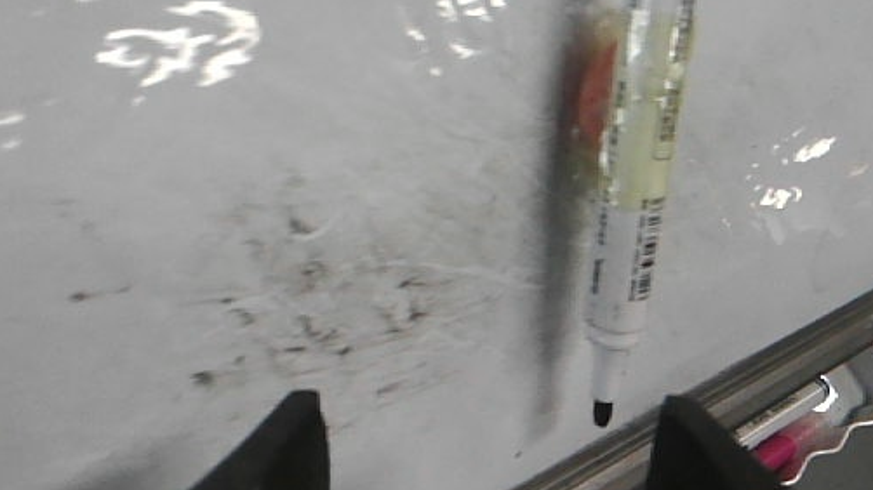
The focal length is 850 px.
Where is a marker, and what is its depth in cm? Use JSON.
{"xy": [640, 132], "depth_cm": 19.0}
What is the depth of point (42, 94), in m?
0.136
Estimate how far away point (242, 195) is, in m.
0.160
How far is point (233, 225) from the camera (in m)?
0.160
